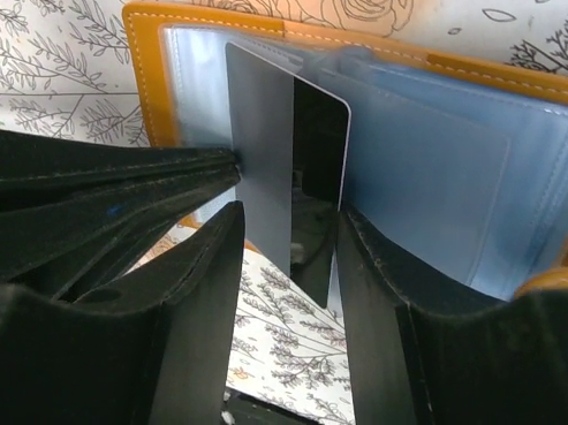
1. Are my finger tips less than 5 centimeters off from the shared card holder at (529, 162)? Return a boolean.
false
